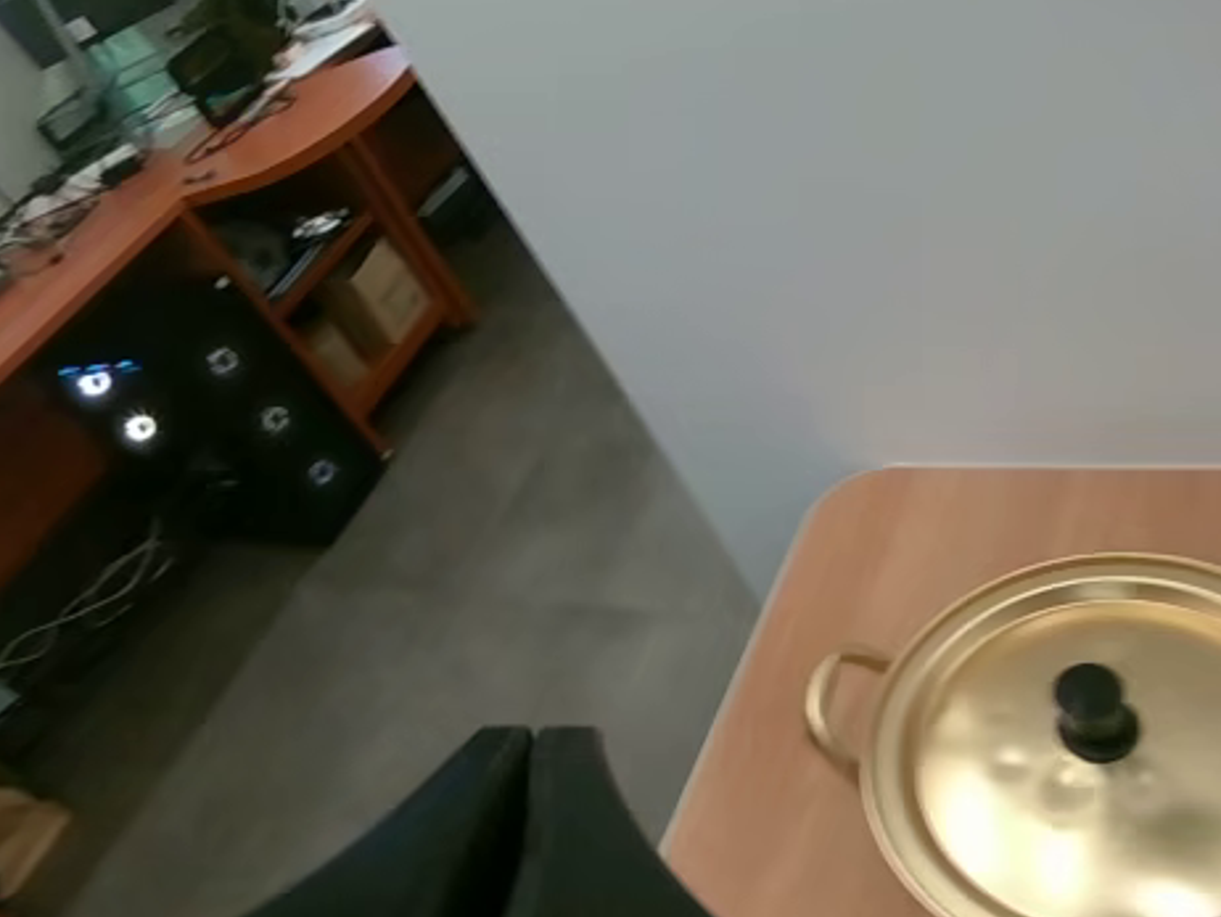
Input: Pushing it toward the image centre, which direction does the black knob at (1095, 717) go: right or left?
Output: left
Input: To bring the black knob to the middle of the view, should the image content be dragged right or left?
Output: left
